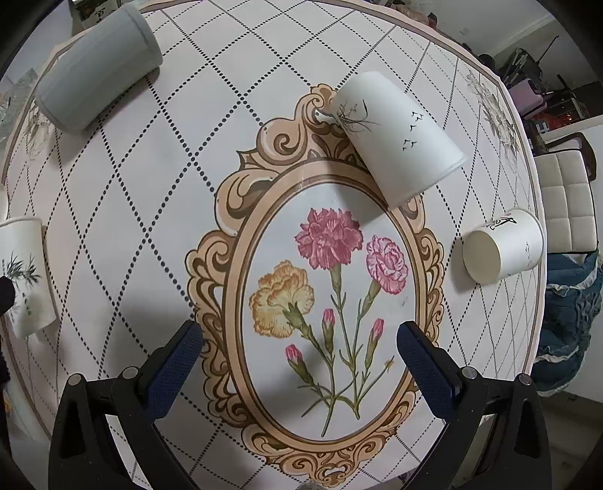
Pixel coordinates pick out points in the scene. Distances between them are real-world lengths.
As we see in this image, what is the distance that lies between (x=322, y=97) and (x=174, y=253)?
0.567 feet

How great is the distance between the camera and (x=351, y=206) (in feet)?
0.556

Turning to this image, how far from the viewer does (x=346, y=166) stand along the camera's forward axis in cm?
16.9

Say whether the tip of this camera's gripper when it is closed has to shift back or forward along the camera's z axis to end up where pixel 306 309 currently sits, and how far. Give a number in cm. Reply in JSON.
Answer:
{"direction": "forward", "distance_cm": 3.4}

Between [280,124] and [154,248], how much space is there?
132 mm

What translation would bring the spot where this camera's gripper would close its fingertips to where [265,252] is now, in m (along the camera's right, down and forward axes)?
(-0.024, -0.039, 0.028)

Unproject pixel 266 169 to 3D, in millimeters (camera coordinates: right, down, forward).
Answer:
(-23, -62, 157)

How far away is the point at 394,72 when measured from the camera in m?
0.183

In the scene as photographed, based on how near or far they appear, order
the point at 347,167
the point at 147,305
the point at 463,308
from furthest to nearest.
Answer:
the point at 463,308
the point at 347,167
the point at 147,305

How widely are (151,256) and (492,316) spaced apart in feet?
1.194

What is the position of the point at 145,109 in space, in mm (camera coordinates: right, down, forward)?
(-130, -124, 135)

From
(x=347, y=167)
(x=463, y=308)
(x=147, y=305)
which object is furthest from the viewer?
(x=463, y=308)

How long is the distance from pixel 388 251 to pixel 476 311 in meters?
0.150

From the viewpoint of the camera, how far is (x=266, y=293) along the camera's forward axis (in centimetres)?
15.7

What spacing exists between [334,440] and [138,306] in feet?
0.680

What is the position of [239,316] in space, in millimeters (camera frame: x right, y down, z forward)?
(-42, 42, 154)

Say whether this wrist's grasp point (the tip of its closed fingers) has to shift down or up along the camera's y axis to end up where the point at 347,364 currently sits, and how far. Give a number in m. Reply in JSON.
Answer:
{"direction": "down", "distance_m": 0.050}

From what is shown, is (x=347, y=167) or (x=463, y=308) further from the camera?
(x=463, y=308)

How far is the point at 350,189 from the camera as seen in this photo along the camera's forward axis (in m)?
0.170

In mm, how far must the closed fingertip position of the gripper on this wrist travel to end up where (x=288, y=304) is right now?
32

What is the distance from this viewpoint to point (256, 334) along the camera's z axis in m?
0.156

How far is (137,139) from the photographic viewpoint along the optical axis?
0.136 m

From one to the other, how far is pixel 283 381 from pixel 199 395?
6.9cm

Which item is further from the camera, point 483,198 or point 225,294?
point 483,198

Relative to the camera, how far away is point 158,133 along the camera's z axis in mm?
139

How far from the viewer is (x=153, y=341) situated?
0.140m

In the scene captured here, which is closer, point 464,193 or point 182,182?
point 182,182
